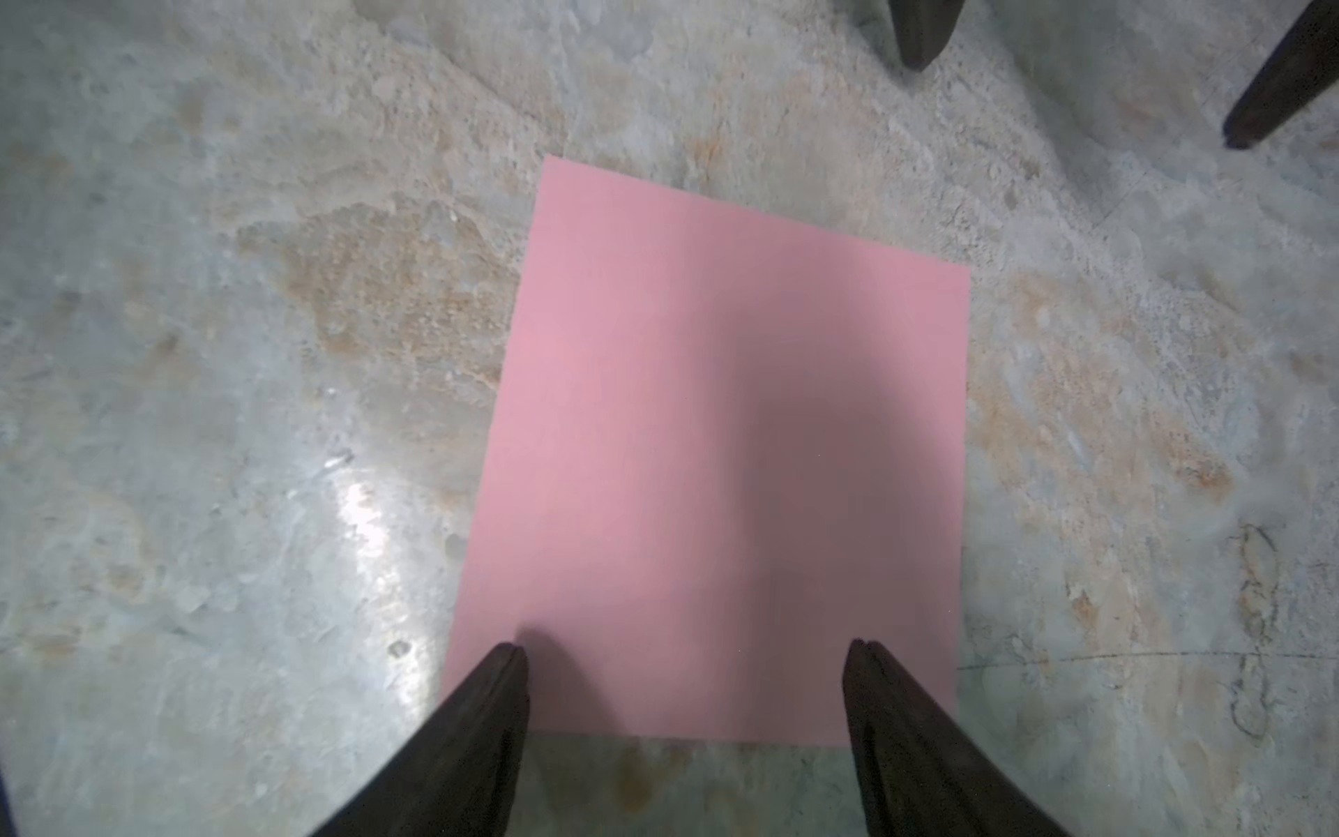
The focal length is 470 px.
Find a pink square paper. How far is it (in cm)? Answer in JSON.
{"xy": [725, 436], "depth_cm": 11.7}
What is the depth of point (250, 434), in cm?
9.7
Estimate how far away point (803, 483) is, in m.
0.120
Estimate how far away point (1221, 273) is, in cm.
16.1
